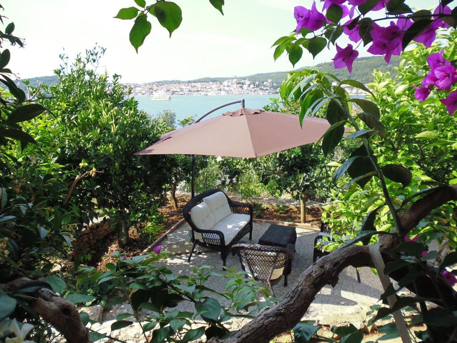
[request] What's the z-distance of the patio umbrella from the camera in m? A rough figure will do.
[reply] 4.5
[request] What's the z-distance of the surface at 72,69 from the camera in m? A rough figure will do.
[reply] 5.7
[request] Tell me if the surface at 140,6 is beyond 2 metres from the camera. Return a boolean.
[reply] false
